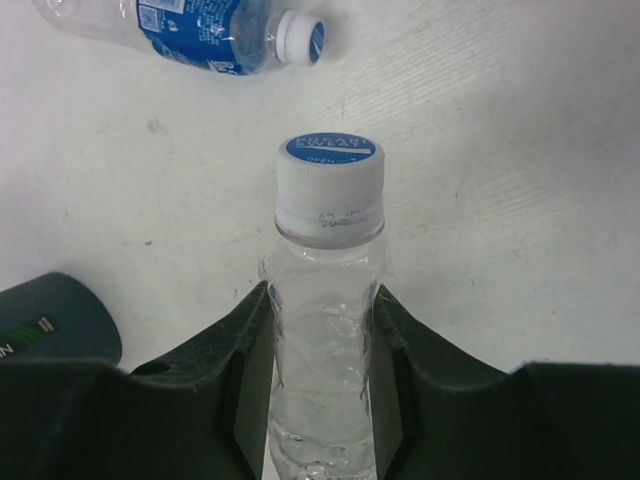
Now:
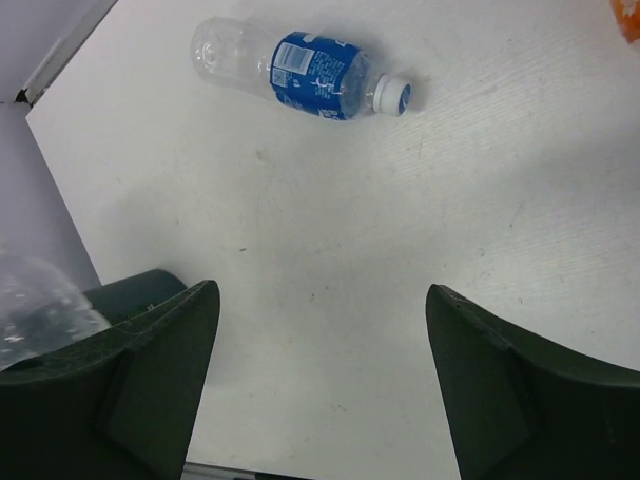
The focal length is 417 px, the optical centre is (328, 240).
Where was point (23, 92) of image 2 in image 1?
out of view
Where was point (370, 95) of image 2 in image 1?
[271, 39]
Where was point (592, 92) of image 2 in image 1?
[546, 22]
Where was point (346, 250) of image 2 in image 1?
[267, 236]
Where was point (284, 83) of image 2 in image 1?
[156, 27]
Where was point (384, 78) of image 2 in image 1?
[287, 15]
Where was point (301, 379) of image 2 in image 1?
hidden
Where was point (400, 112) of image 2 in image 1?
[312, 60]
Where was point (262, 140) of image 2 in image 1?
[151, 108]
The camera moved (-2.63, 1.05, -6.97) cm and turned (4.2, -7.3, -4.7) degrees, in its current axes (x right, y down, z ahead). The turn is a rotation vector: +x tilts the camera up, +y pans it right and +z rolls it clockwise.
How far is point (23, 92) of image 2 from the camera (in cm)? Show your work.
Match in image 1: out of view, so can't triangulate
Depth ≈ 71.6 cm
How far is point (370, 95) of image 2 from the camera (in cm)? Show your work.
Match in image 1: (271, 39)
Lens distortion: small
Corrected for the turn = (271, 39) rotated by (-4.2, 7.3, 4.7) degrees = (340, 75)
Shift in x = 340 − 370 = -30 px
Pixels from centre = 340 − 328 = 12 px
Depth = (focal length × move right − pixels from centre × move ahead) ÷ shift = (417 × (-2.63) − 12 × (-6.97)) ÷ (-30) = (-1096.71 − (-83.64)) ÷ (-30) = -1013.07 ÷ (-30) = 33.8 cm
